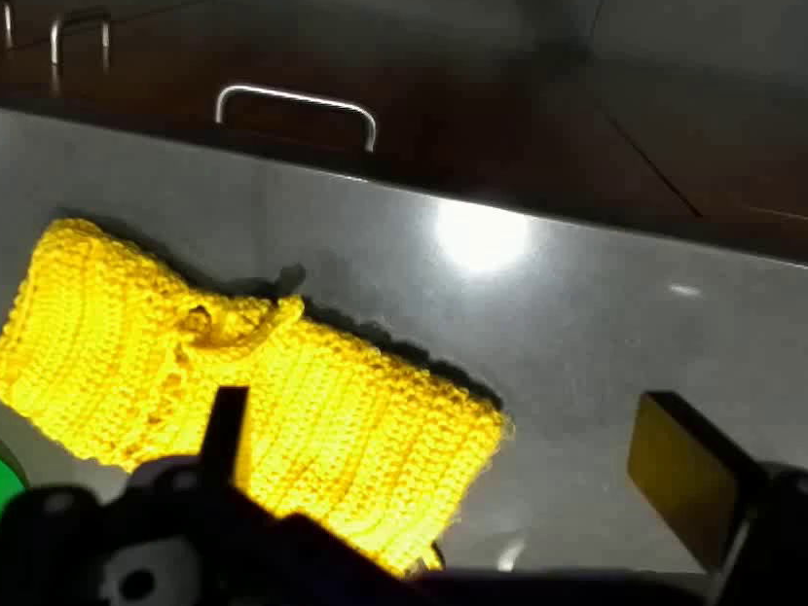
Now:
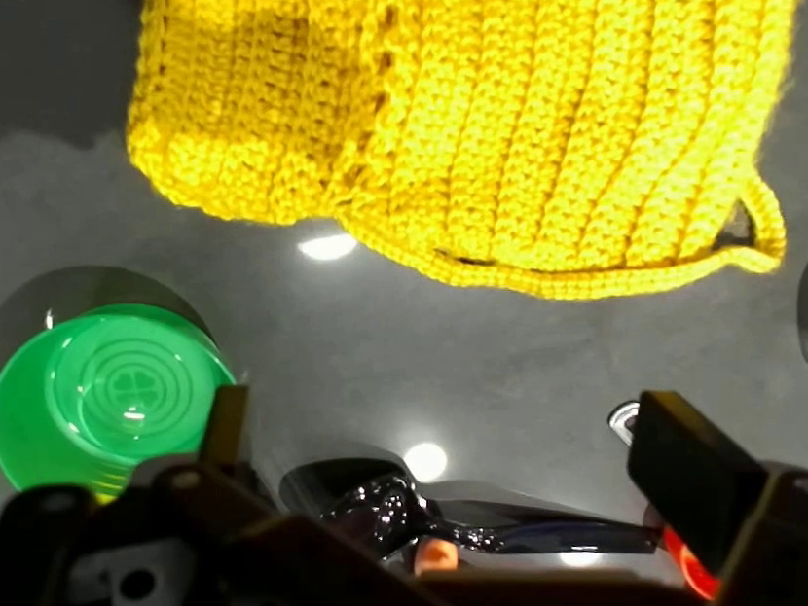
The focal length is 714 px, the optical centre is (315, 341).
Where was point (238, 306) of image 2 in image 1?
[52, 473]
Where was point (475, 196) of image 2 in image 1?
hidden
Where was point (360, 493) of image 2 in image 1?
out of view
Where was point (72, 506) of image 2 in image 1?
on the gripper
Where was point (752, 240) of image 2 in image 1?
hidden
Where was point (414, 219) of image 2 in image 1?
hidden
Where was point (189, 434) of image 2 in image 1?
out of view
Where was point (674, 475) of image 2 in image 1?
on the gripper
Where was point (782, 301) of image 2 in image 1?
out of view
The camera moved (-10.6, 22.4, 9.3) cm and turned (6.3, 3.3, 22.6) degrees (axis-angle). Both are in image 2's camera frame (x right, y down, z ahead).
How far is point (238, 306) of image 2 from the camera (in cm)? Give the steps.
In image 1: (52, 473)
Lens distortion: small
With the camera's turn undone = (52, 473) rotated by (-6.3, -3.3, -22.6) degrees = (87, 664)
Shift in y = 664 - 306 = 358 px
Pixels from centre = 664 - 341 = 323 px
Depth = (focal length × move down - pixels from centre × move ahead) / shift = (714 × 22.4 - 323 × 9.3) / 358 = (15993.6 - 3003.9) / 358 = 12989.7 / 358 = 36.3 cm
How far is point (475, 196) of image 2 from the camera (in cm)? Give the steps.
In image 1: hidden, so can't triangulate
Depth by eye ≈ 32.4 cm
